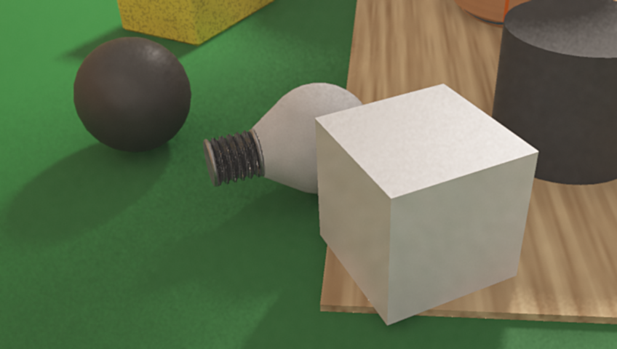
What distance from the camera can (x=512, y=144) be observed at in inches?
7.05

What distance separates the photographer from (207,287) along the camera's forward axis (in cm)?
20.6

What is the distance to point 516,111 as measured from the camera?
0.23 meters

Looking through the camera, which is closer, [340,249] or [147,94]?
[340,249]

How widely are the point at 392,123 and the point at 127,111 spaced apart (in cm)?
10.5

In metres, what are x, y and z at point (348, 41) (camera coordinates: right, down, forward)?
(0.021, -0.070, 0.354)

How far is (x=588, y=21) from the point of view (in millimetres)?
232

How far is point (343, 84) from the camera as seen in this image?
0.31 meters

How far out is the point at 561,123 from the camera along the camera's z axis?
0.23 m

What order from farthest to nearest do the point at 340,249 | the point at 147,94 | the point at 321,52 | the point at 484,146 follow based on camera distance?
the point at 321,52 → the point at 147,94 → the point at 340,249 → the point at 484,146

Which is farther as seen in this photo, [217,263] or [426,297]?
[217,263]

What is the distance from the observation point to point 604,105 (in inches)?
8.59

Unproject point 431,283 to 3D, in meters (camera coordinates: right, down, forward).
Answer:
(0.034, 0.030, 0.186)

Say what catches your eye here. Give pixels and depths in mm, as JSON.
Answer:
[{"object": "cube", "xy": [422, 198], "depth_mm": 167}]

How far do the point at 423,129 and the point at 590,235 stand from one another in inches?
2.80

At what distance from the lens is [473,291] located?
196mm

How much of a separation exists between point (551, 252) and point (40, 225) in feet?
0.56
